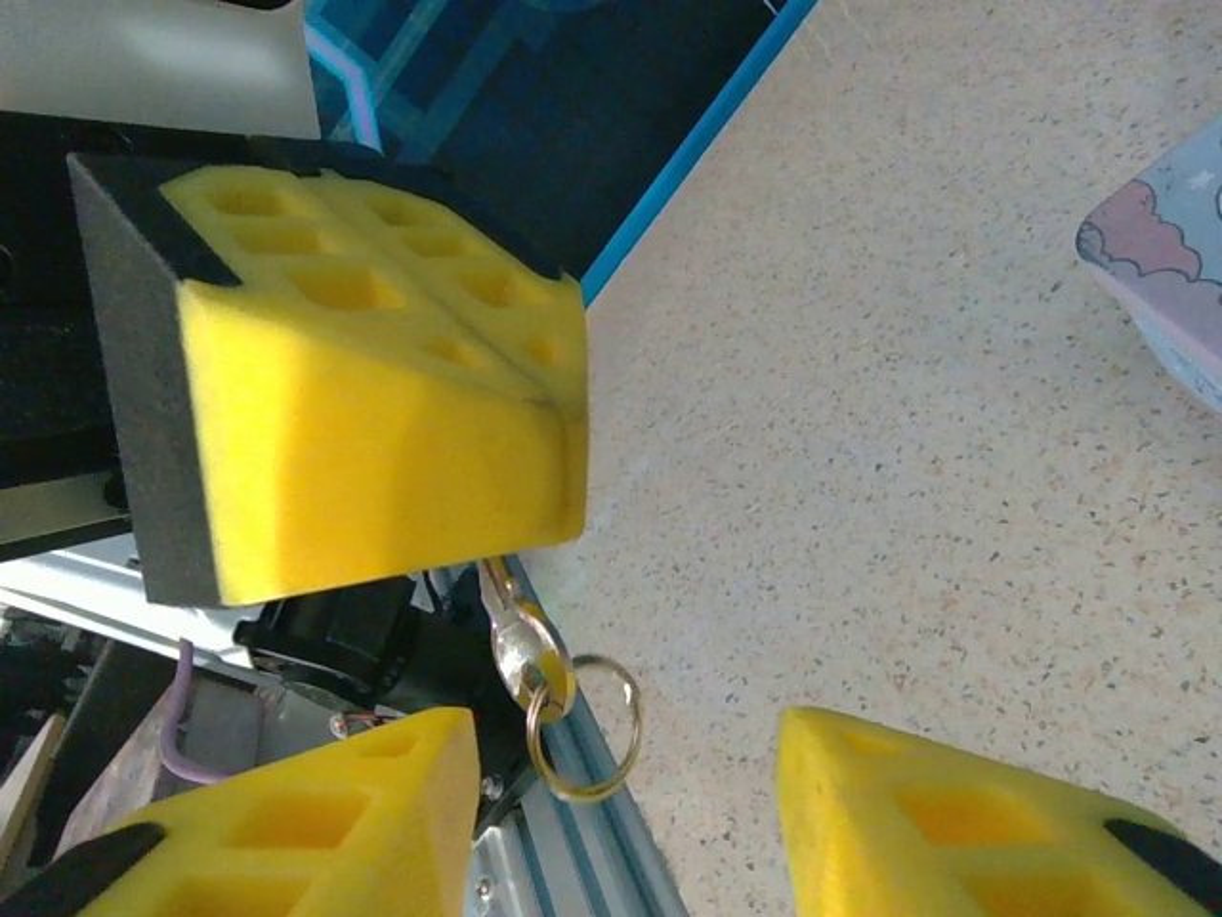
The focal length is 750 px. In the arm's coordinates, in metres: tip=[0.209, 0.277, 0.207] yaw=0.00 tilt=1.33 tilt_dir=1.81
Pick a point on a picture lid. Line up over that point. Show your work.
Picture lid: pixel (1169, 249)
Spot straight below the gripper: below the image
Gap right in the image: about 0.098 m
Gap up in the image: about 0.147 m
Image right, in the arm's axes = (cos(yaw), sin(yaw)) = (cos(0.00), sin(0.00)) = (1.000, 0.000)
Image up, in the arm's axes = (-sin(yaw), cos(yaw)) = (0.000, 1.000)
Move = gap right * image right + gap up * image up = 0.098 * (1.000, 0.000) + 0.147 * (0.000, 1.000) = (0.098, 0.147) m
New position = tip + move = (0.209, 0.277) + (0.098, 0.147) = (0.307, 0.424) m
Length of the move = sqrt(0.098^2 + 0.147^2) = 0.177 m
Already lined up (within 0.02 m)? 0.177 >= 0.02, so no
